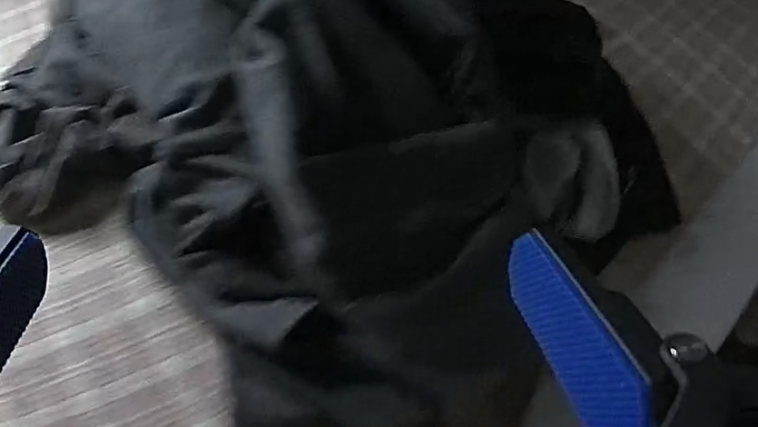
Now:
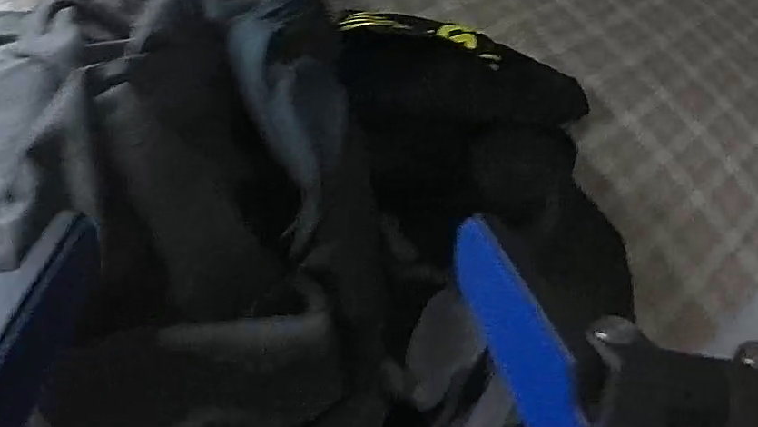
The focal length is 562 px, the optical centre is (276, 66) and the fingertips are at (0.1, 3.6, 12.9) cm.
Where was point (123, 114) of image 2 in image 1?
out of view
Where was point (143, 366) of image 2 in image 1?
[384, 167]
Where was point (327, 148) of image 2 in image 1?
[467, 19]
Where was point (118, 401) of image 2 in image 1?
[373, 194]
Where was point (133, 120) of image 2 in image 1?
out of view
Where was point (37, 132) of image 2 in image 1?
[262, 10]
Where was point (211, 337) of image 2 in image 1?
[428, 141]
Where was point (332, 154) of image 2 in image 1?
[470, 21]
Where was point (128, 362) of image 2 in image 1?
[374, 166]
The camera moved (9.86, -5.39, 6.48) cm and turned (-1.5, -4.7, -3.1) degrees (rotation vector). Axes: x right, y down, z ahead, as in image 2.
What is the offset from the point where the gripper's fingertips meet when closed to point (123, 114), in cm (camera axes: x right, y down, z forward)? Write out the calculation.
In image 1: out of view, so can't triangulate
Estimated depth: about 18.7 cm
Right of the camera: about -5.3 cm
Down from the camera: about 1.6 cm
Offset = (right, down, depth) - fingertips = (-5.3, 1.6, 18.7) - (0.1, 3.6, 12.9) = (-5.4, -2.0, 5.8) cm
Between the fingers? no
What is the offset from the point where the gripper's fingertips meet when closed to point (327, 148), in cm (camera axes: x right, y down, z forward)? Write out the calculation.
In image 1: (467, 19)
Lens distortion: small
With the camera's turn undone = (467, 19) rotated by (1.5, 4.7, 3.1) degrees = (523, 14)
Disparity in x = 523 - 327 = 196 px
Pixels from centre = 523 - 276 = 247 px
Depth = (focal length * move right - pixels from centre * move ahead) / disparity = (562 * 9.86 - 247 * 6.48) / 196 = (5541.32 - 1600.56) / 196 = 3940.76 / 196 = 20.1 cm
Right of the camera = (x - centre x) * depth / focal length = (327 - 276) * 20.1 / 562 = 1.8 cm
Down from the camera = (y - centre y) * depth / focal length = (148 - 66) * 20.1 / 562 = 2.9 cm
Offset = (right, down, depth) - fingertips = (1.8, 2.9, 20.1) - (0.1, 3.6, 12.9) = (1.7, -0.7, 7.2) cm
Between the fingers? no
